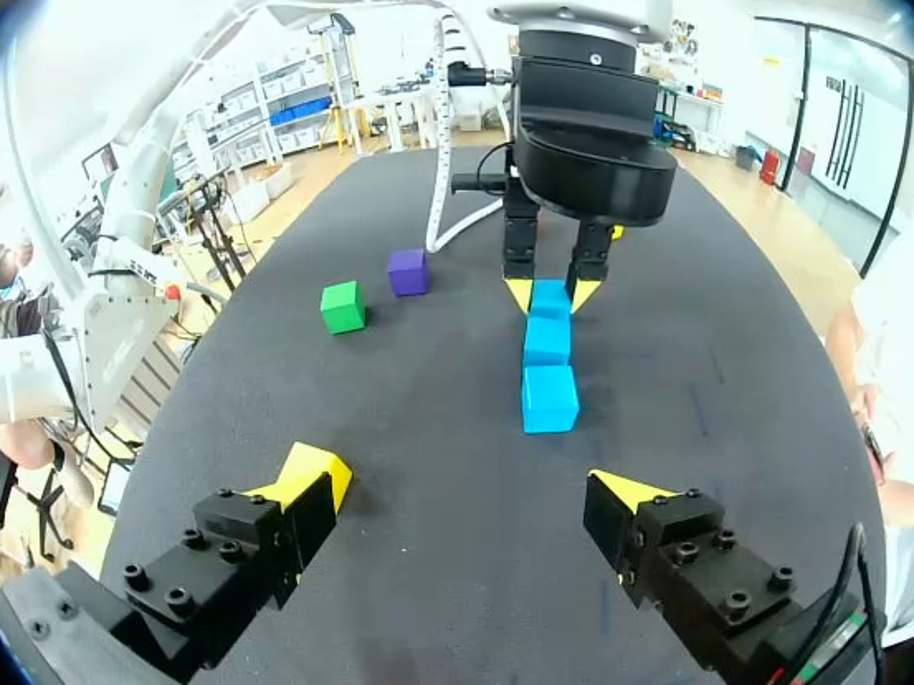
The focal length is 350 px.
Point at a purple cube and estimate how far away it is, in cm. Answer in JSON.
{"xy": [407, 265], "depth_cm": 28.9}
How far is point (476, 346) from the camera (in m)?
0.26
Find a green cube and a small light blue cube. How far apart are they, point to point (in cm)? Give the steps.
Green cube: pixel (341, 300), depth ≈ 26.6 cm
Small light blue cube: pixel (551, 303), depth ≈ 24.7 cm
Difference across the image ≈ 16.2 cm
Depth difference = 26.6 - 24.7 = 1.9 cm
Distance = sqrt(difference across the image^2 + depth difference^2) = sqrt(16.2^2 + 1.9^2) = 16.3 cm
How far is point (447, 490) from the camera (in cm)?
19.2
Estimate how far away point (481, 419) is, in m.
0.22
